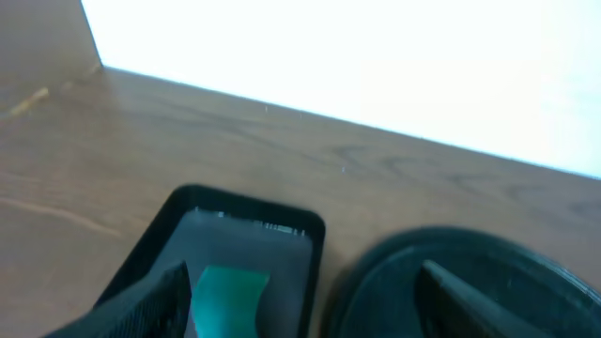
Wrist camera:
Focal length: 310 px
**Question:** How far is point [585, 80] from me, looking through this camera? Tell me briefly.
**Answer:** Seen from the camera, point [585, 80] lies at a depth of 46.7 centimeters.

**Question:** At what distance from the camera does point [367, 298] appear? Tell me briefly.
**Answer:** Point [367, 298] appears at a camera distance of 33.6 centimeters.

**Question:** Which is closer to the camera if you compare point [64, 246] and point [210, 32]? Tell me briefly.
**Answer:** Comparing point [64, 246] with point [210, 32], the nearer to the camera is point [64, 246].

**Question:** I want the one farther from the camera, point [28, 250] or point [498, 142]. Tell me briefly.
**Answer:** Measured from the camera, the farther of point [28, 250] and point [498, 142] is point [498, 142].

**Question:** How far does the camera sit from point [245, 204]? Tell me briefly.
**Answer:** The distance between the lens and point [245, 204] is 38.1 centimeters.

